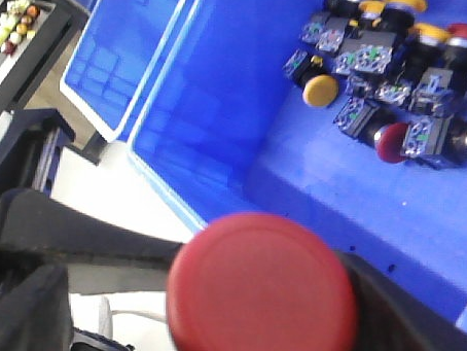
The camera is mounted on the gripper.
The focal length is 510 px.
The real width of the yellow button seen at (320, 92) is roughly four centimetres.
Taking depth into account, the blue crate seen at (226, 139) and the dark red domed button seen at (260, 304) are fifty-one centimetres apart.
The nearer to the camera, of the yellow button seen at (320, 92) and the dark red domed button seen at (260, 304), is the dark red domed button.
